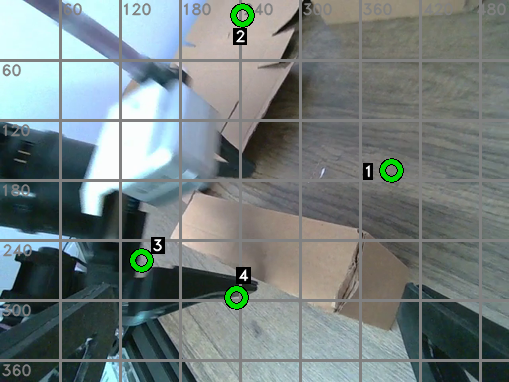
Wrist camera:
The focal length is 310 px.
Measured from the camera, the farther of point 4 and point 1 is point 4.
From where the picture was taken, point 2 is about 59.8 cm away.
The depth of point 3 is 49.3 cm.
